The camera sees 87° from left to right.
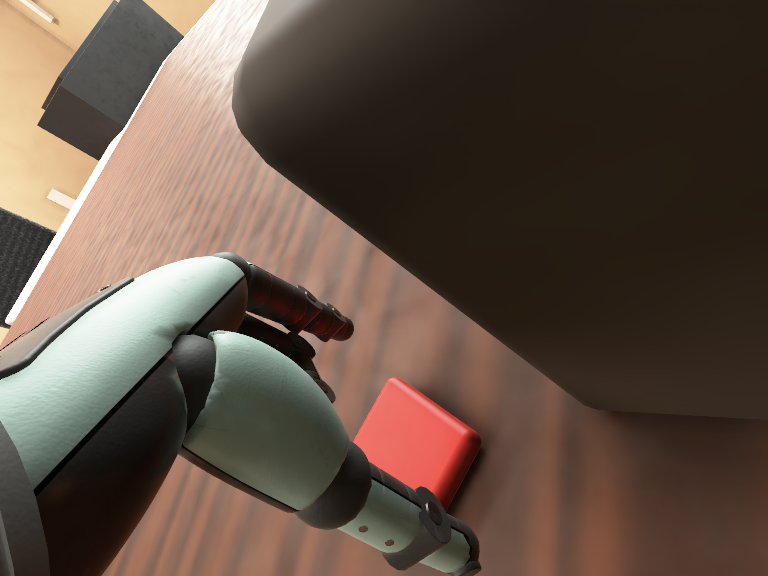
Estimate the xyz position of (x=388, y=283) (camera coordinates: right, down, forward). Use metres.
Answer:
(0.002, -0.002, 0.224)

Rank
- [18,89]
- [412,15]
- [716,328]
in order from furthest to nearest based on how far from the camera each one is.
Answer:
[18,89], [716,328], [412,15]

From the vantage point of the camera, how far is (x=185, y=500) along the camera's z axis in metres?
0.258

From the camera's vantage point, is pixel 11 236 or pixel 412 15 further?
pixel 11 236

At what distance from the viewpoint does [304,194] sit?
1.100 ft

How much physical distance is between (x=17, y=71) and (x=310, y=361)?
4966 mm

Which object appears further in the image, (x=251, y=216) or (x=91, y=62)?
(x=91, y=62)

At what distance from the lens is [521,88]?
0.102ft

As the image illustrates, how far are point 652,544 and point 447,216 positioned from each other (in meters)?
0.120

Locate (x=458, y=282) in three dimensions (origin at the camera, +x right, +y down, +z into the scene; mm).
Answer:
(12, -1, 63)

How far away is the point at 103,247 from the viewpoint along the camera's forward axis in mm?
786

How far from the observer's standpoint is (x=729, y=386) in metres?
0.084

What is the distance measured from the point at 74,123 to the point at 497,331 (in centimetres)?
227.1

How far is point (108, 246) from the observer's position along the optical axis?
75.9 centimetres

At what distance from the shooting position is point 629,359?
8.0cm

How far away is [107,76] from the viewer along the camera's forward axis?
5.556ft

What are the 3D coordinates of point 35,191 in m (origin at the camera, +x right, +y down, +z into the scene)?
(-2.995, -0.829, 3.489)

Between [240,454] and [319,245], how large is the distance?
22.3cm

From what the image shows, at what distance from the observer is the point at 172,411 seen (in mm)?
63

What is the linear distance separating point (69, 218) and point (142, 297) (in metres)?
1.925

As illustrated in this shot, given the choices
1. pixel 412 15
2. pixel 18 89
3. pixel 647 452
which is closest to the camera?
pixel 412 15

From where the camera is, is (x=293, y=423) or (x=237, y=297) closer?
(x=293, y=423)

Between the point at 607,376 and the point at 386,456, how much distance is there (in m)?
0.098
